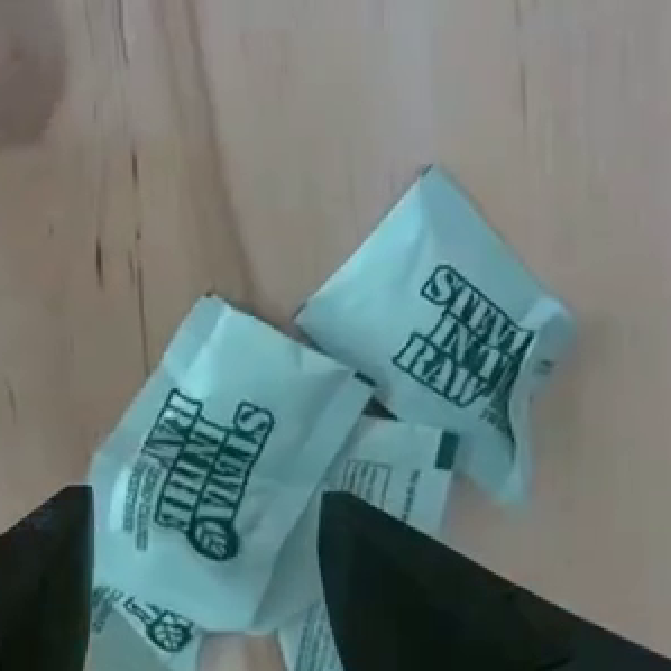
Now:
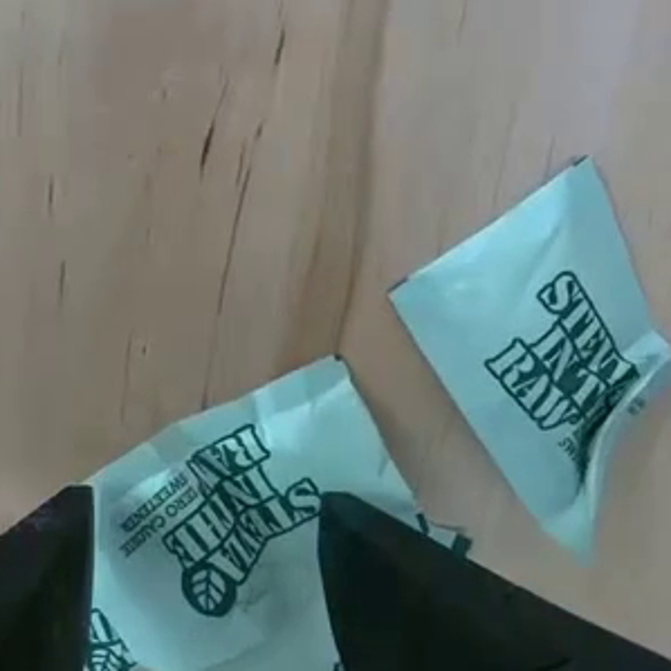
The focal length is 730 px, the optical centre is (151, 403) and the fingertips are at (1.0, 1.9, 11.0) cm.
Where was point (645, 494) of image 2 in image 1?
[583, 442]
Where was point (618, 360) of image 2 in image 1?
[515, 330]
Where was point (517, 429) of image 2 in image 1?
[438, 412]
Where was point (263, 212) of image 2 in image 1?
[161, 297]
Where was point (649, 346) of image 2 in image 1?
[544, 311]
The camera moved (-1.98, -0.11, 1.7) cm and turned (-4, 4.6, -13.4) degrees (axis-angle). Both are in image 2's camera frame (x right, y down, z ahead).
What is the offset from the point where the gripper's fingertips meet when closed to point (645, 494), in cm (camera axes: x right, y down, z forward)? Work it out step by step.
Same point in image 1: (583, 442)
Lens distortion: small
With the camera's turn undone = (583, 442) rotated by (4, -4.6, 13.4) degrees = (492, 479)
Shift in x = 492 − 645 = -153 px
Pixels from centre = 492 − 151 = 341 px
Depth = (focal length × move right − pixels from centre × move ahead) ÷ shift = (730 × (-1.98) − 341 × 1.7) ÷ (-153) = (-1445.4 − 579.7) ÷ (-153) = -2025.1 ÷ (-153) = 13.2 cm
Right of the camera = (x − centre x) × depth ÷ focal length = (645 − 151) × 13.2 ÷ 730 = 8.9 cm
Down from the camera = (y − centre y) × depth ÷ focal length = (494 − 403) × 13.2 ÷ 730 = 1.6 cm
From the fingertips = (right, down, depth) − fingertips = (8.9, 1.6, 13.2) − (1.0, 1.9, 11.0) = (7.9, -0.3, 2.2) cm
Between the fingers? no
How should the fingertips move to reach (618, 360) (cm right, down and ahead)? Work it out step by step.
Same point in image 1: (515, 330)
Lens distortion: small
With the camera's turn undone = (515, 330) rotated by (4, -4.6, 13.4) degrees = (459, 360)
Shift in x = 459 − 618 = -159 px
Pixels from centre = 459 − 151 = 308 px
Depth = (focal length × move right − pixels from centre × move ahead) ÷ shift = (730 × (-1.98) − 308 × 1.7) ÷ (-159) = (-1445.4 − 523.6) ÷ (-159) = -1969 ÷ (-159) = 12.4 cm
Right of the camera = (x − centre x) × depth ÷ focal length = (618 − 151) × 12.4 ÷ 730 = 7.9 cm
Down from the camera = (y − centre y) × depth ÷ focal length = (360 − 403) × 12.4 ÷ 730 = -0.7 cm
From the fingertips = (right, down, depth) − fingertips = (7.9, -0.7, 12.4) − (1.0, 1.9, 11.0) = (6.9, -2.6, 1.4) cm
Between the fingers? no
